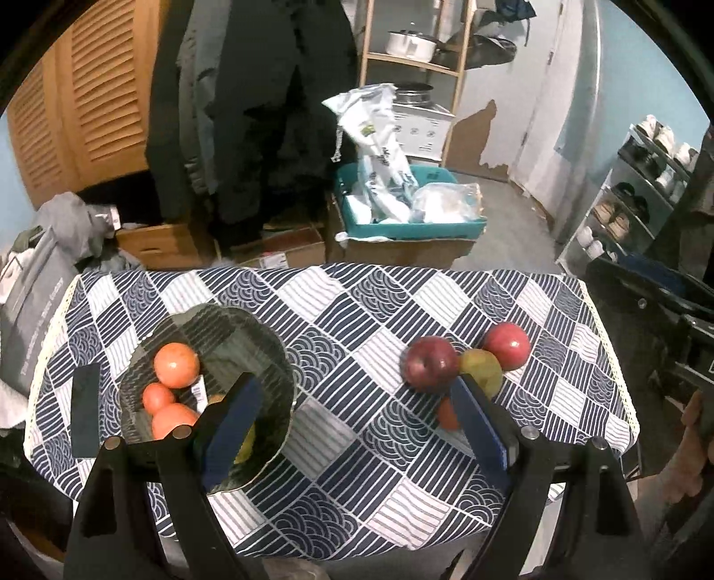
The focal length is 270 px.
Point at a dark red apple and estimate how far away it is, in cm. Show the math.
Pixel: (429, 363)
Edges: (430, 336), (430, 392)
Apparent size = 392 - 336 = 56 px
Real size ≈ 6.7 cm
Distance = focal length × real size / apparent size = 270 × 6.7 / 56 = 32.3 cm
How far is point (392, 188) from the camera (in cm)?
60.1
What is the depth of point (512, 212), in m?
1.42
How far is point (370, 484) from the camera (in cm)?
24.5
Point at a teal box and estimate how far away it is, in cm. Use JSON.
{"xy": [425, 174], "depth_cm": 74.9}
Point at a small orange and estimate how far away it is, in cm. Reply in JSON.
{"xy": [177, 367], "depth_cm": 27.9}
